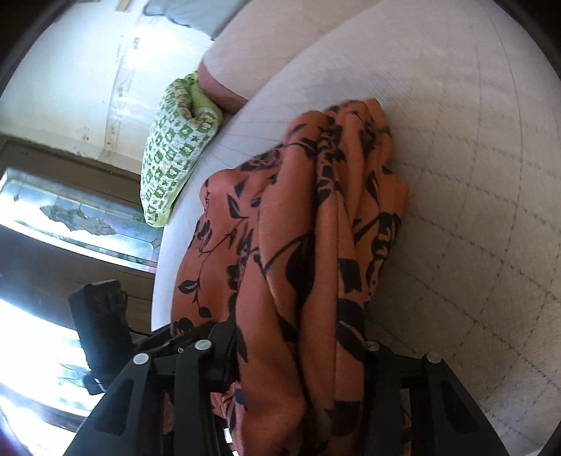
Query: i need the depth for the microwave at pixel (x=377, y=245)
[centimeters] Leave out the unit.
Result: Not visible.
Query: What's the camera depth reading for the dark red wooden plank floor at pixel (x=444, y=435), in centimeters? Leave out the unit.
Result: Not in the image.
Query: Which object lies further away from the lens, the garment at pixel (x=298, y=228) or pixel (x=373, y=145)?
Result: pixel (x=373, y=145)
